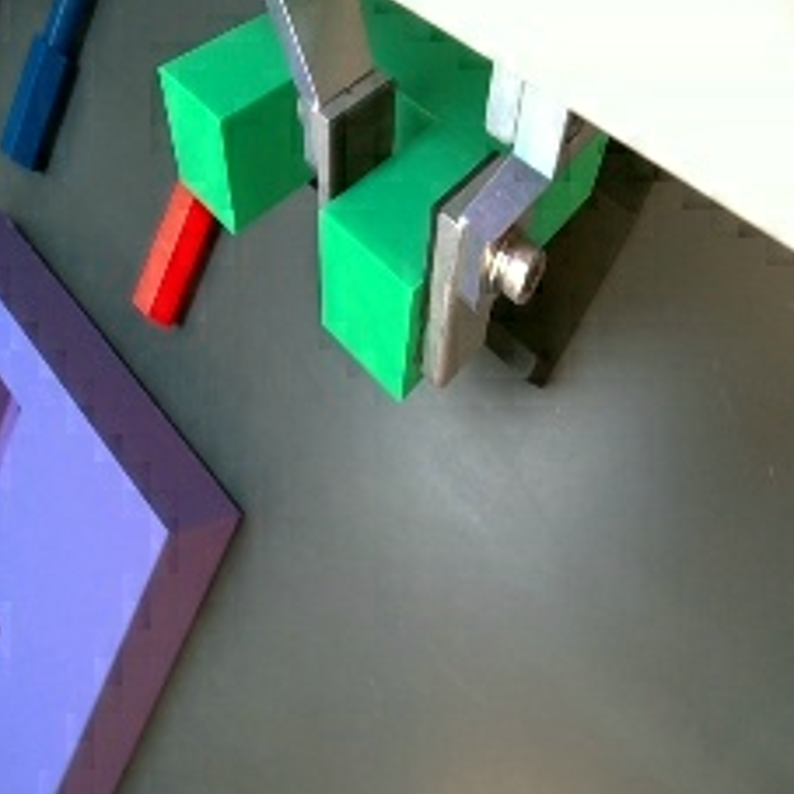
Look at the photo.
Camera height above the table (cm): 22.7
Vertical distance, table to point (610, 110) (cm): 15.0
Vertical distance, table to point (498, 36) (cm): 15.0
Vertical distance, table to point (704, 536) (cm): 0.0
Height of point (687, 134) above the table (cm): 15.2
